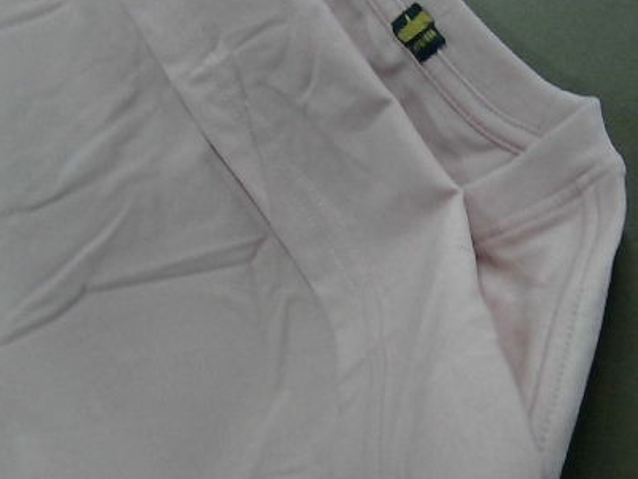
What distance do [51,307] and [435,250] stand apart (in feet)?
0.487

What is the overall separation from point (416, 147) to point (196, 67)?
0.277 feet

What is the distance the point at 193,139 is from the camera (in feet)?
0.871

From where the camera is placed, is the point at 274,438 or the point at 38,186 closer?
the point at 274,438

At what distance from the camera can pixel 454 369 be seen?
0.210 metres

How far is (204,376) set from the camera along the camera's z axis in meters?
0.269

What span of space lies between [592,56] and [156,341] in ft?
0.590

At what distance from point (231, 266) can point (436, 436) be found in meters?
0.099

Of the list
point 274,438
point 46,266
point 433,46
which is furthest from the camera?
point 46,266

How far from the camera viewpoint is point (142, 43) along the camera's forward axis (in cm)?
27.0

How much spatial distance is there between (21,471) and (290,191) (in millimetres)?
153

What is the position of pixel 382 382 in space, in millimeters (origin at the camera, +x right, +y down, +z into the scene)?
(21, 46, 237)

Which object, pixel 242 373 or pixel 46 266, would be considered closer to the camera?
pixel 242 373

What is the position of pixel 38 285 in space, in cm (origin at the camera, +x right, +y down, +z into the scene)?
(-10.4, 1.7, 28.7)

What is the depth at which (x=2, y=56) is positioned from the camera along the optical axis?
0.948ft

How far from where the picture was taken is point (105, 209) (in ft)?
0.908

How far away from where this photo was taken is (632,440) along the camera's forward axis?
0.224m

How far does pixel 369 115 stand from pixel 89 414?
0.153 meters

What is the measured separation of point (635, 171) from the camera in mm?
220

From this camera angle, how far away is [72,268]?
0.926 ft

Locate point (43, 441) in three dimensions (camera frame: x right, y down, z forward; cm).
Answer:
(-10.4, 7.7, 29.1)

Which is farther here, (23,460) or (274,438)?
(23,460)

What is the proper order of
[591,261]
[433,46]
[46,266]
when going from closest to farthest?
1. [591,261]
2. [433,46]
3. [46,266]
